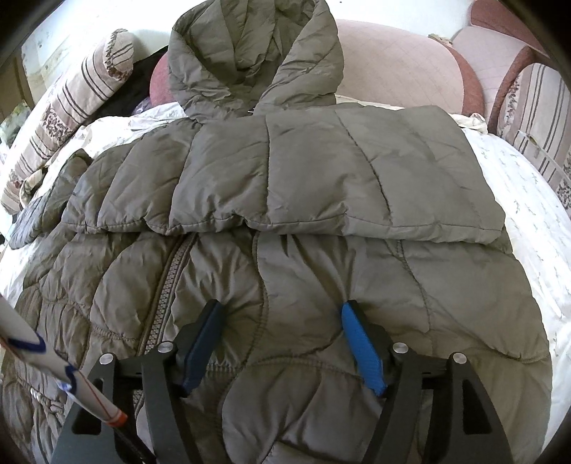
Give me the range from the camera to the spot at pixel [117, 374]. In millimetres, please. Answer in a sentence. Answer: The depth of the spot at pixel [117, 374] is 54 mm.
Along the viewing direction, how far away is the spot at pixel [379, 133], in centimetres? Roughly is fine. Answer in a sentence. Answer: Seen from the camera, the spot at pixel [379, 133] lies at a depth of 16 cm.
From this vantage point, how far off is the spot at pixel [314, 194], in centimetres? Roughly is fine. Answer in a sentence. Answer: In camera coordinates, the spot at pixel [314, 194] has a depth of 12 cm.
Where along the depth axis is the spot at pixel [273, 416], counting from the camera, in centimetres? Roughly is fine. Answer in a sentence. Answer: The camera sees the spot at pixel [273, 416] at a depth of 7 cm.
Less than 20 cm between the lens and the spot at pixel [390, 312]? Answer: Yes.
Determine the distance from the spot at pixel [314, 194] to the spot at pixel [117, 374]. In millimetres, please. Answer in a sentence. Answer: The distance of the spot at pixel [314, 194] from the spot at pixel [117, 374] is about 130 mm.
